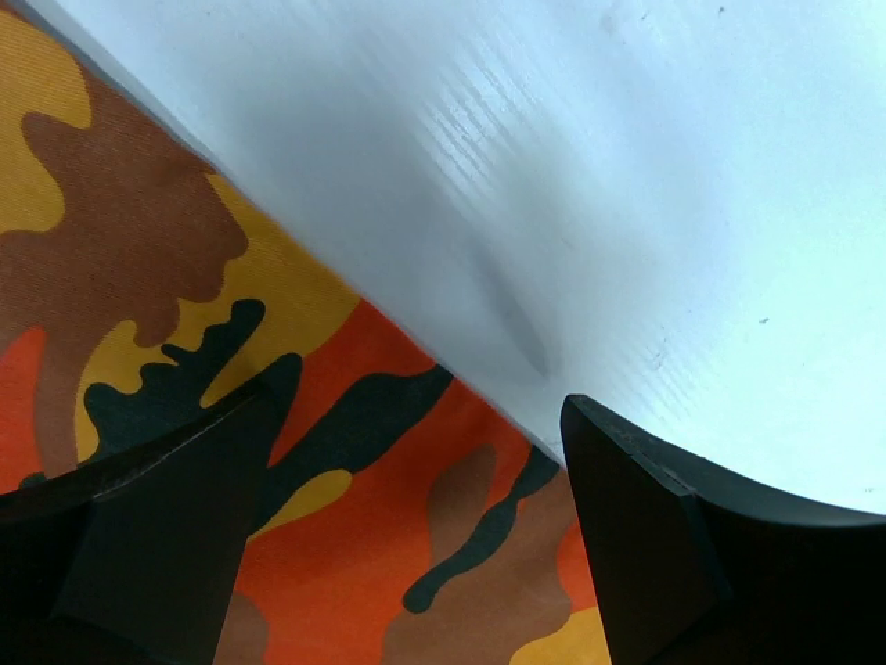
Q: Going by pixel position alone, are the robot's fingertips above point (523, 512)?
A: Yes.
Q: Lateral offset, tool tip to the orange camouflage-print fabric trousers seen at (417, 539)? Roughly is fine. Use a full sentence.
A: The left/right gap between the gripper fingers and the orange camouflage-print fabric trousers seen at (417, 539) measures 1mm left.
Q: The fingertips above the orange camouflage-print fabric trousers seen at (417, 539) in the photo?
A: Yes.
